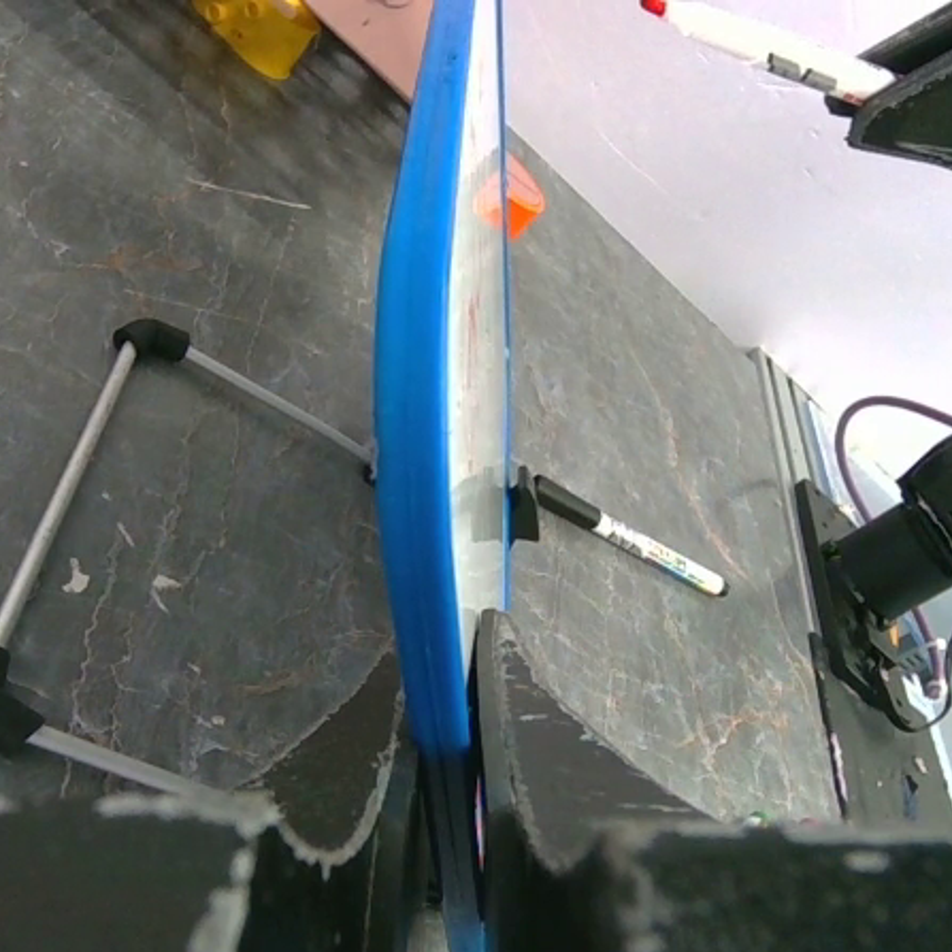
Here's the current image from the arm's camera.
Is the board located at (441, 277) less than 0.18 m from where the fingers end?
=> Yes
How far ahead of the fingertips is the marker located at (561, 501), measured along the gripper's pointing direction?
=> 0.19 m
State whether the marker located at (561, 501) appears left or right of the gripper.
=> Right
